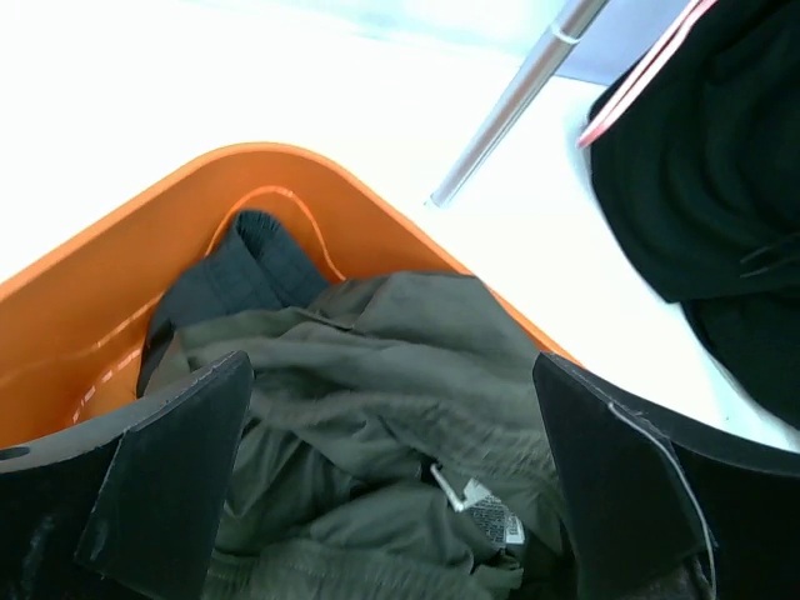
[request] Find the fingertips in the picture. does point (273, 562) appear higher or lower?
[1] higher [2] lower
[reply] [2]
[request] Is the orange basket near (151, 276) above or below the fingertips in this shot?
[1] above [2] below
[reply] [1]
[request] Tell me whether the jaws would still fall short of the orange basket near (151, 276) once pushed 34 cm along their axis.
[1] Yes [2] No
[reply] [2]
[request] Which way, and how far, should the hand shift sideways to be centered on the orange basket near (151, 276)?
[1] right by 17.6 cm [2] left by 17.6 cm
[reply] [2]
